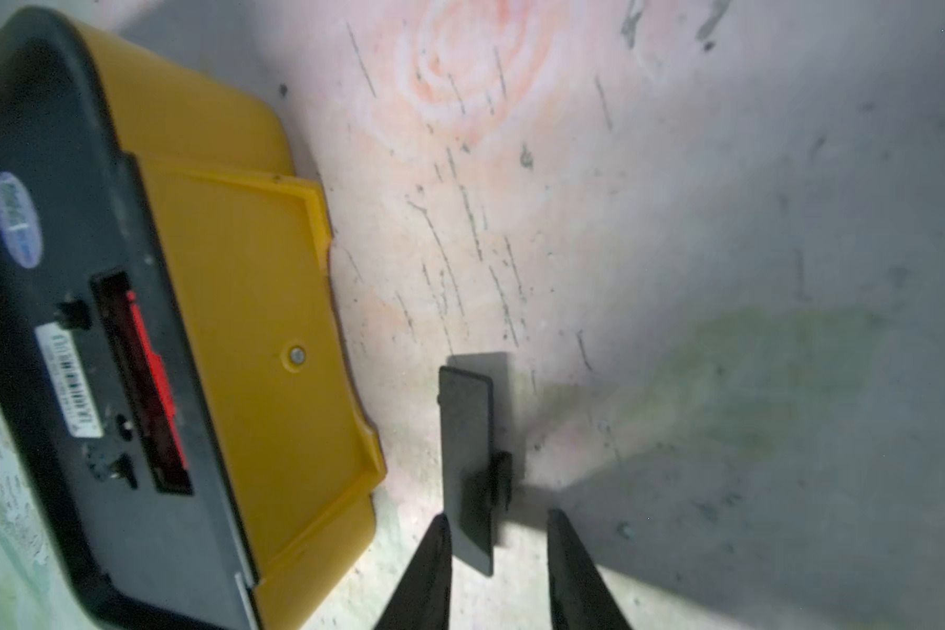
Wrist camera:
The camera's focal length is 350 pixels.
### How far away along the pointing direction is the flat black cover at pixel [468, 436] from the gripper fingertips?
approximately 0.010 metres

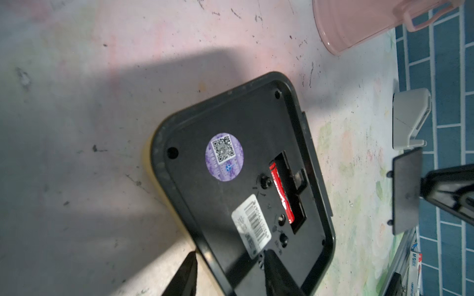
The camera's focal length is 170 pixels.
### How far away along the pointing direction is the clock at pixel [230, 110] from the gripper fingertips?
approximately 0.031 metres

